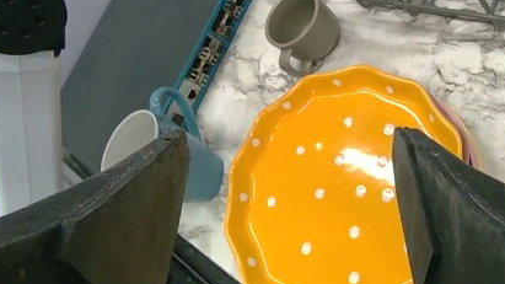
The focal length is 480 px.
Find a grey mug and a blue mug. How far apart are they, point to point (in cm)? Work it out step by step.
Grey mug: pixel (309, 32), depth ≈ 46.0 cm
Blue mug: pixel (207, 170), depth ≈ 49.3 cm
Offset in the image plane ≈ 17.3 cm
Depth offset = 49.3 - 46.0 = 3.3 cm
Total distance = √(offset in the image plane² + depth offset²) = √(17.3² + 3.3²) = 17.6 cm
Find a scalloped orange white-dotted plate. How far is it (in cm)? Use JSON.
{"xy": [313, 231], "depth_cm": 36.3}
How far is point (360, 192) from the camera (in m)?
0.356
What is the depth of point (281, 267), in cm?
36.4
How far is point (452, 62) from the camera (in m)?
0.412
